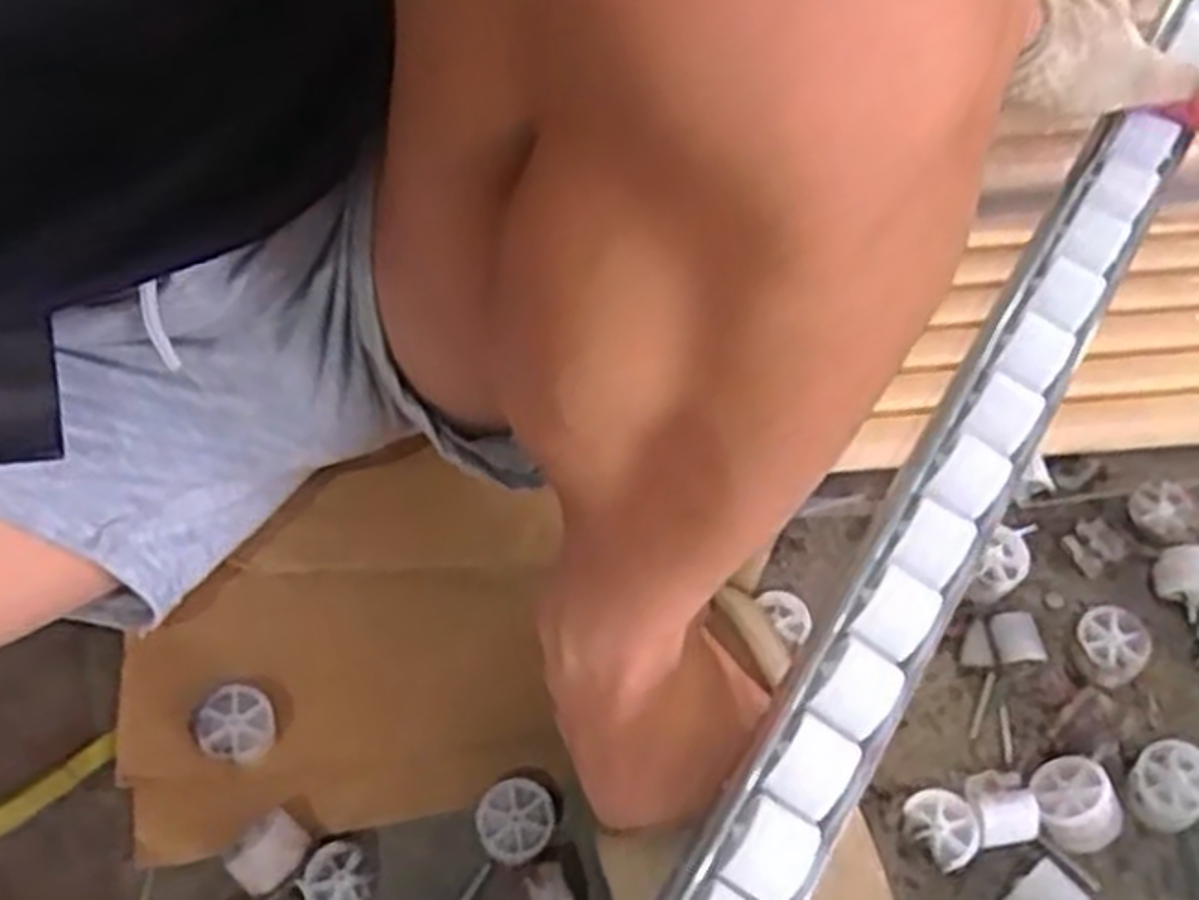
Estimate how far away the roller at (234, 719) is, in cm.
58.9
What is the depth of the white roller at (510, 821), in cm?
57.1
